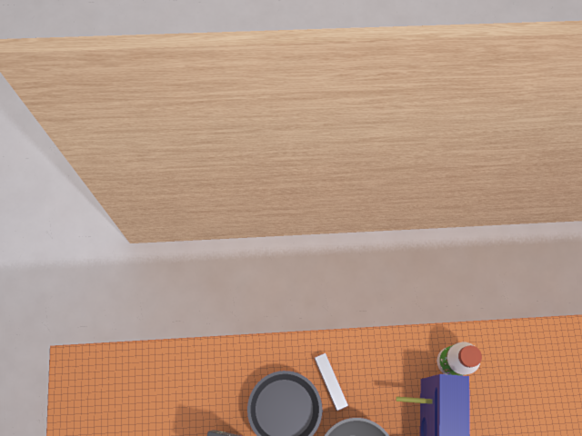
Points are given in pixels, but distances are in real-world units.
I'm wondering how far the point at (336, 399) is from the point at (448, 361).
About 6.8 inches.
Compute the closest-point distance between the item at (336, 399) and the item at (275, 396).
About 0.8 inches.
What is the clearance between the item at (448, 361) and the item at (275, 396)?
About 7.6 inches.
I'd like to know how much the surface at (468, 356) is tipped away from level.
About 0 deg.
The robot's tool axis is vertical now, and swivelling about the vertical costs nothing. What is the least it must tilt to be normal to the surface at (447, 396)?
About 0 deg.
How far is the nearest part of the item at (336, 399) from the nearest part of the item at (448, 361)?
About 6.1 inches.
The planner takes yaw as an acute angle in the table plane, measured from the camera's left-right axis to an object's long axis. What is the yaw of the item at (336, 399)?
About 67 deg.
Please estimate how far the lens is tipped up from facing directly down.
About 17 deg.
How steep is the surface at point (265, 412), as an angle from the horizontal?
About 0 deg.
